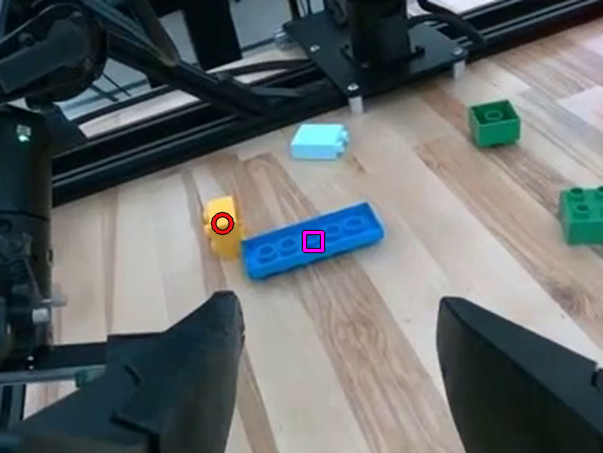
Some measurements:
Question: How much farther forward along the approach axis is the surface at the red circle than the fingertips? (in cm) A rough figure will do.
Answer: 27 centimetres

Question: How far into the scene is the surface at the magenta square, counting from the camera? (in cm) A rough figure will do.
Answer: 39 centimetres

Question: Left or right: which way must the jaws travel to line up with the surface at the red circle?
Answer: left

